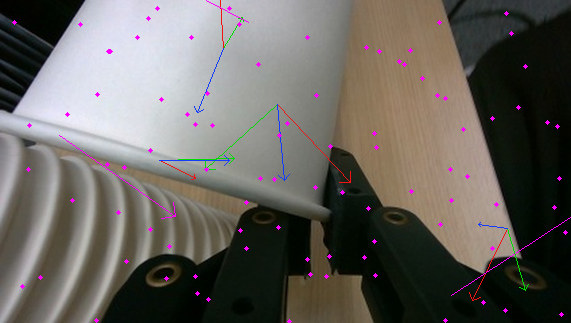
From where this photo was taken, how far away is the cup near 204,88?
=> 2.7 in
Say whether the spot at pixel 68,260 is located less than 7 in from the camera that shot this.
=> yes
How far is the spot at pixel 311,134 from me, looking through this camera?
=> 3.3 in
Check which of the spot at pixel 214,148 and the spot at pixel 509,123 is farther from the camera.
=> the spot at pixel 509,123
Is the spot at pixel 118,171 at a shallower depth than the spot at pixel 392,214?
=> no
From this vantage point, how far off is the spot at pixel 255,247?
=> 2.5 in
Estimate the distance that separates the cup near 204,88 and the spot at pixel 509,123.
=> 8.7 in
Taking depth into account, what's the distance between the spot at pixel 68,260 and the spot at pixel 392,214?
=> 4.4 in
